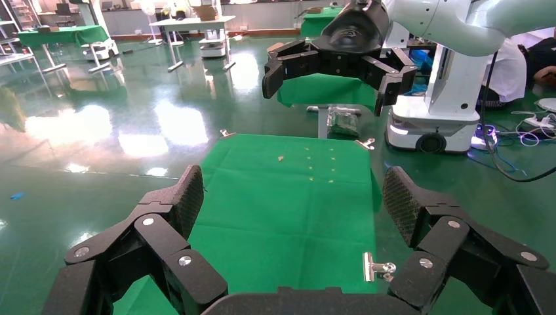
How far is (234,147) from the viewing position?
1047mm

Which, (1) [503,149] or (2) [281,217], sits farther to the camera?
(1) [503,149]

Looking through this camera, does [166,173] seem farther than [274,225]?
Yes

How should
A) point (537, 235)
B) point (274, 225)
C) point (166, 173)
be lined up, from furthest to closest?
point (166, 173)
point (537, 235)
point (274, 225)

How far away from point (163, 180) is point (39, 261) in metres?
0.721

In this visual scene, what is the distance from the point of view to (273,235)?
709 millimetres

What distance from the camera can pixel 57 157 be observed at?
2.034 metres

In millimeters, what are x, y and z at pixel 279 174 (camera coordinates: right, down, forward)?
(3, 44, 914)

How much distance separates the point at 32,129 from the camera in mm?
2391

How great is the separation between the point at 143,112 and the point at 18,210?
53.02 inches

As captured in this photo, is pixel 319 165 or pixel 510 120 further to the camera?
pixel 510 120

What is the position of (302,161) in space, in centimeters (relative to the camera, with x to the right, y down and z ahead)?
(8.1, 0.0, 97.0)

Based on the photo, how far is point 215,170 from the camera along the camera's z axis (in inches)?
36.51

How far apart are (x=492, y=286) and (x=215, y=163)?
0.909 m

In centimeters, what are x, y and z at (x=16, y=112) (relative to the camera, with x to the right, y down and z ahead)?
(-248.4, -45.9, 267.5)

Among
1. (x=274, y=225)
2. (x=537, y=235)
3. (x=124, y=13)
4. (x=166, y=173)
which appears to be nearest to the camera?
(x=274, y=225)

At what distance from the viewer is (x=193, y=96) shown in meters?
3.049

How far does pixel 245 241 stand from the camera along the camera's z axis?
0.697m

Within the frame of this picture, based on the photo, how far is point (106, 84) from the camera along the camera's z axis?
10.989ft

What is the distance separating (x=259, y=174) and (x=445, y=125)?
4.744 ft

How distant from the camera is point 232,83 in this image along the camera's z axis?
3.411 m

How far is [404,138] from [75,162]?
2273mm

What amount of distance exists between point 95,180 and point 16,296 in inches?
31.13
